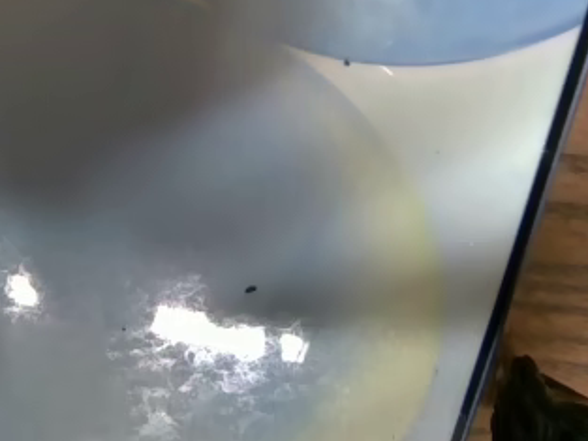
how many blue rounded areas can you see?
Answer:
there is one blue rounded area, at the top.
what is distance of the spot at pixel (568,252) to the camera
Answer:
9.4 cm.
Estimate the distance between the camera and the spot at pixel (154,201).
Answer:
7.4 cm.
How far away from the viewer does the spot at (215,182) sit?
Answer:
7.3 cm.
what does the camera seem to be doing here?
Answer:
looking closely at a shiny flat surface
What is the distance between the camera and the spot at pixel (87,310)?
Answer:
8.0 cm.
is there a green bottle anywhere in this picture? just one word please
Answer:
no
